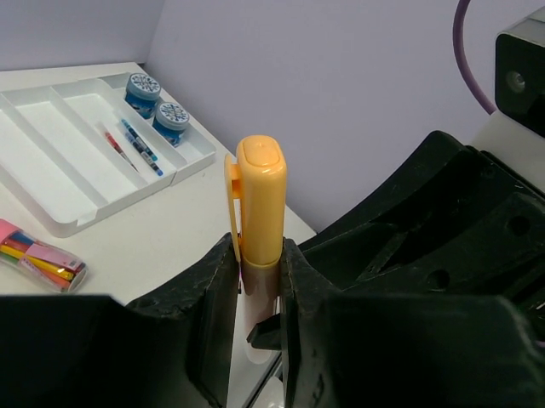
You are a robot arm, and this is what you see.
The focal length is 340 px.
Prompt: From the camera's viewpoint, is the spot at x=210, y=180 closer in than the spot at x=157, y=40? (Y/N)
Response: Y

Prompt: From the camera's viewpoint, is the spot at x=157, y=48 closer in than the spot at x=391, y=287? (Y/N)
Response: N

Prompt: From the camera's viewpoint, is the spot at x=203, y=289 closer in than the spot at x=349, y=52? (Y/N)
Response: Y

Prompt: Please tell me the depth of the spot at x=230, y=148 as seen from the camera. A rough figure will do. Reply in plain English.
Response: The spot at x=230, y=148 is at a depth of 85 centimeters.

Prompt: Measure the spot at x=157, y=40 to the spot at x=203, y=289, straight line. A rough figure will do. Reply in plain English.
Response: The direct distance between the spot at x=157, y=40 and the spot at x=203, y=289 works out to 90 centimeters.

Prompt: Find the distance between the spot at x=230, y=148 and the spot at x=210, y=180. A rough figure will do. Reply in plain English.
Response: The estimated distance from the spot at x=210, y=180 to the spot at x=230, y=148 is 18 centimeters.

